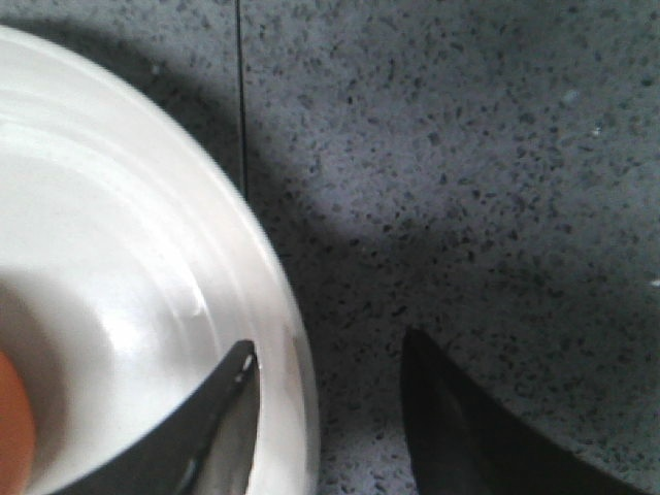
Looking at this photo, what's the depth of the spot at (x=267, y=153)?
About 14.5 cm from the camera.
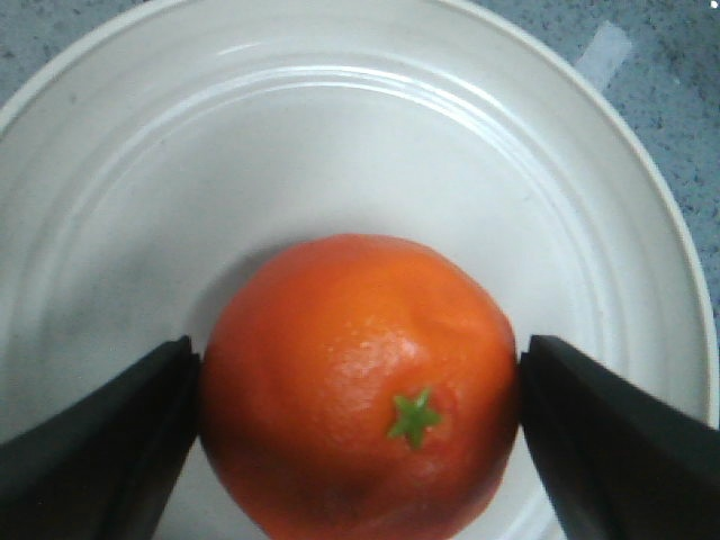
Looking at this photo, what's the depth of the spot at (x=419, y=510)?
About 9.0 cm from the camera.
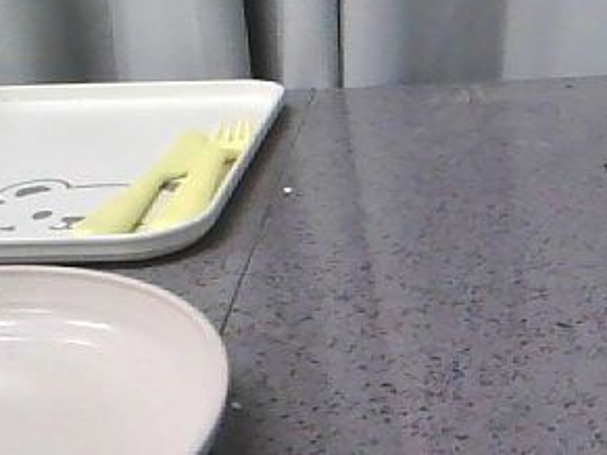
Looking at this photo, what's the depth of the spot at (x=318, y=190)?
About 51.5 cm from the camera.
